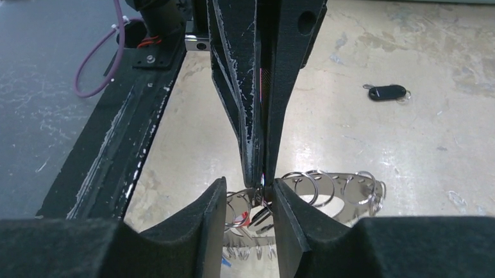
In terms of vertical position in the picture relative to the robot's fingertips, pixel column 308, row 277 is further down.
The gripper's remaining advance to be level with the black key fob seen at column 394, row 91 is 8in.
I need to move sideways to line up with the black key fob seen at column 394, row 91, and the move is 8in right.
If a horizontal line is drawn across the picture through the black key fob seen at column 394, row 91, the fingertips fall below it.
